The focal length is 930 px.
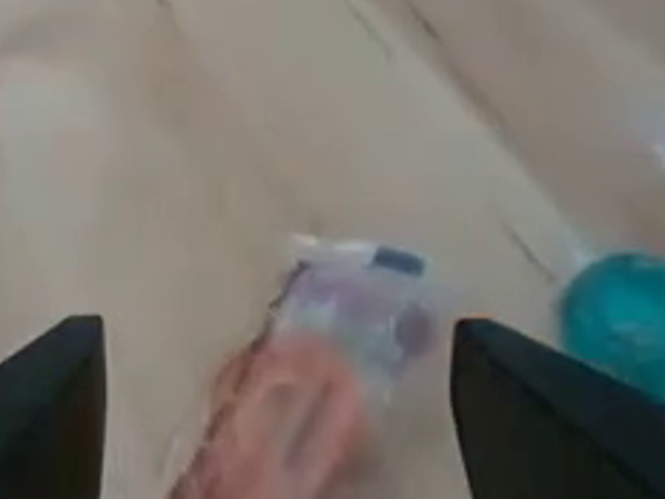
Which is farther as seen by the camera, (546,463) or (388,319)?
(388,319)

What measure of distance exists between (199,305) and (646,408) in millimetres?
99

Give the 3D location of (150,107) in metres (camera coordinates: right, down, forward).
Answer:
(-0.042, -0.032, 0.207)

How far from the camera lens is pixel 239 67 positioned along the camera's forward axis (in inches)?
8.47

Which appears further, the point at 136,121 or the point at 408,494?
the point at 136,121

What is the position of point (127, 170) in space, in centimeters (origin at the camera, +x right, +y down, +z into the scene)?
(-4.4, -1.7, 19.3)

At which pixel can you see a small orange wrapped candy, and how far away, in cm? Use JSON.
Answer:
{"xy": [259, 451], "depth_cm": 15.2}

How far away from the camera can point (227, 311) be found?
0.557ft

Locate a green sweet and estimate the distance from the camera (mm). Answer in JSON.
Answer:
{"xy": [649, 316], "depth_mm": 158}

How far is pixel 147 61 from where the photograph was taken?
217mm

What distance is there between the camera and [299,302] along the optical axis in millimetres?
171

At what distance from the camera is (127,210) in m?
0.186

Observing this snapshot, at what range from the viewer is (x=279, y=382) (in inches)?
6.29

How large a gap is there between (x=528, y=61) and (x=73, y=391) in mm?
156

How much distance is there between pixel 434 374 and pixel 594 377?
0.068 meters

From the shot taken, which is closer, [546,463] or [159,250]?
[546,463]

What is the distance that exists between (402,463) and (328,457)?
0.012 metres

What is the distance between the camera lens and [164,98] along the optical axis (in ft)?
0.682

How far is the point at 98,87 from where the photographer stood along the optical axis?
212 mm
